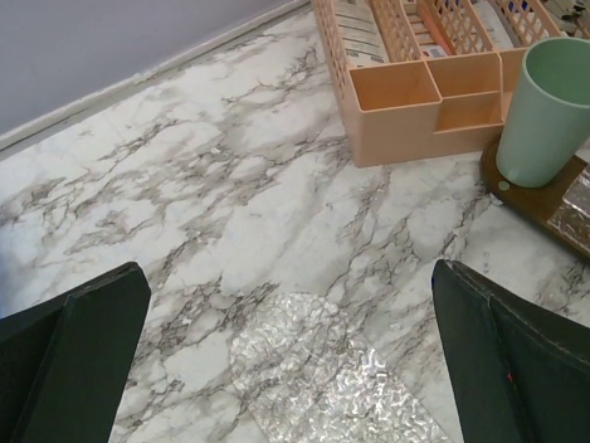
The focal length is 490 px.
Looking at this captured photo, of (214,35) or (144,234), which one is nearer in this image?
(144,234)

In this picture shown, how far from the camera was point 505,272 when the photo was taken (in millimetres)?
471

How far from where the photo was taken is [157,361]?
17.40 inches

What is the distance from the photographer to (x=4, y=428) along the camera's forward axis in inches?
3.24

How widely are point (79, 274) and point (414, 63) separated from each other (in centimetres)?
40.1

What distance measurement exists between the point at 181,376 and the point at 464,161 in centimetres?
36.9

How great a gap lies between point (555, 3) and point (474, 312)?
2.113 ft

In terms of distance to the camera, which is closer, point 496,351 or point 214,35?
point 496,351

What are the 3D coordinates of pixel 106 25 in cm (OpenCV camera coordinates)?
(-22.5, -23.3, 58.7)

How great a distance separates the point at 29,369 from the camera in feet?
0.292

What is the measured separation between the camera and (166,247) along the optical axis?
505 millimetres

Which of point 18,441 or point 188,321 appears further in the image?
point 188,321

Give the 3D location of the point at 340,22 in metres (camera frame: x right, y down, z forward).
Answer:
(0.059, -0.261, 0.637)

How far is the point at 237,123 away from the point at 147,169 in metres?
0.117

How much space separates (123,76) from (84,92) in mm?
53

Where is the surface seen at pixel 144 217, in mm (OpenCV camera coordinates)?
(-159, -5, 526)

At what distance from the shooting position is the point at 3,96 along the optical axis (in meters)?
0.573

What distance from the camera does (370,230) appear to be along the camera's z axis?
503 mm

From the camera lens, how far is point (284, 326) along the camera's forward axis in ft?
1.488

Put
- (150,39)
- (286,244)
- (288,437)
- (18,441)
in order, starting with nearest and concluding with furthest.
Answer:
(18,441), (288,437), (286,244), (150,39)

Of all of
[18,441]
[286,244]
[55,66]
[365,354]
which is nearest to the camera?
[18,441]

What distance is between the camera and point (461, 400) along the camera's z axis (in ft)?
0.408

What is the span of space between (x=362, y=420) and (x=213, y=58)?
48.6cm
